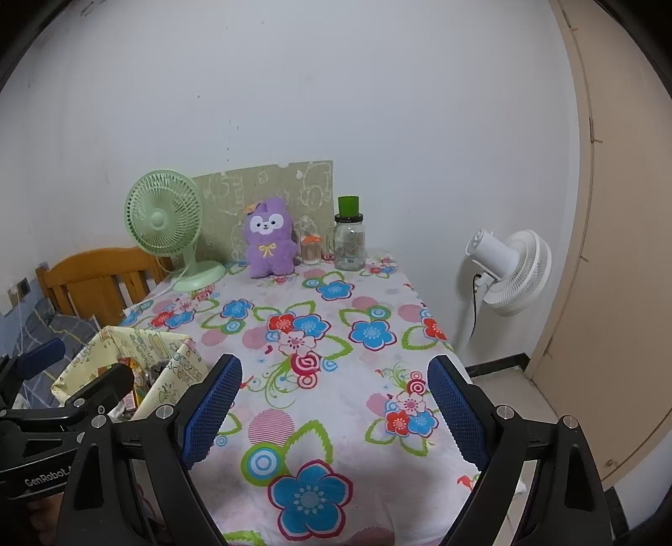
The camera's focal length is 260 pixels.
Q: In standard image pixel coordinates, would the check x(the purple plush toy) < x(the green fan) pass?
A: no
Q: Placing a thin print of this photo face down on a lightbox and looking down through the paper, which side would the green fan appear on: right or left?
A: right
